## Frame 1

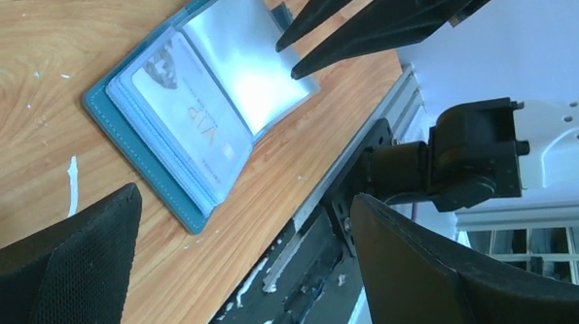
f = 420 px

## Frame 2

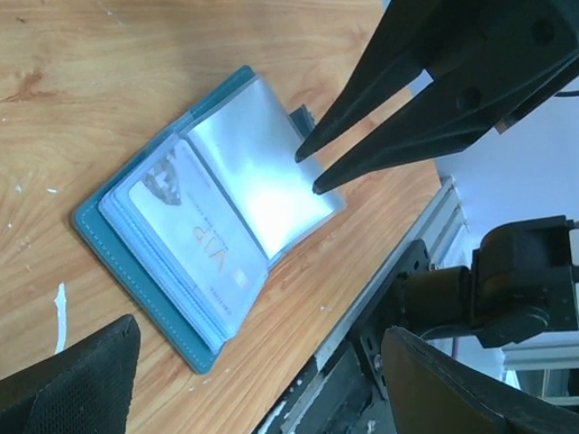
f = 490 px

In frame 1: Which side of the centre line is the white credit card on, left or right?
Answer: left
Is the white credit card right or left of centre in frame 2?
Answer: left
